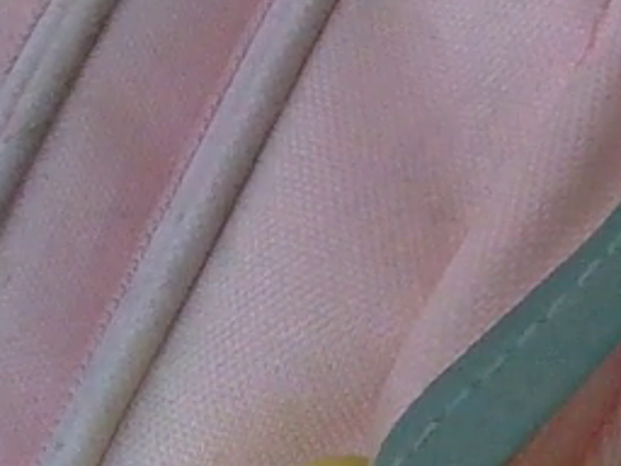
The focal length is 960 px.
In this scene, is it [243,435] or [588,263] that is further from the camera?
[243,435]

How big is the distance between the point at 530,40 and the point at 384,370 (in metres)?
0.04

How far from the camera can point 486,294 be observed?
3.74 inches

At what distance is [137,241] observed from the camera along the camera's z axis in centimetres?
12.2

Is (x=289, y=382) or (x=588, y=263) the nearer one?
(x=588, y=263)

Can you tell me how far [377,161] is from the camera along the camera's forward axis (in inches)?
4.26

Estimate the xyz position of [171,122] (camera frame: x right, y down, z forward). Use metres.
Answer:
(-0.018, -0.014, 0.122)

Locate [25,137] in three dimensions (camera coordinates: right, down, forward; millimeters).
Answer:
(-36, -12, 124)

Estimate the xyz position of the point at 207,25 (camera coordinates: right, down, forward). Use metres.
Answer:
(-0.013, -0.027, 0.122)

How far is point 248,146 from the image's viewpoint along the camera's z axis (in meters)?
0.11

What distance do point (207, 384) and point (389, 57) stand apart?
0.04m

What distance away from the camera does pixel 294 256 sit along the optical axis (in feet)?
0.36

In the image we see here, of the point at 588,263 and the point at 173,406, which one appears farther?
the point at 173,406

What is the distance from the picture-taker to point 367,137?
109 millimetres

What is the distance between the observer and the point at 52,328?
0.12 m

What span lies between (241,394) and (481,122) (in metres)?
0.04

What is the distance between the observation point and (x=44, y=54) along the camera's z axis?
12.4cm

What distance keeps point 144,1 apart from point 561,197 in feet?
0.20

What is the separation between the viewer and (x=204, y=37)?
0.12m
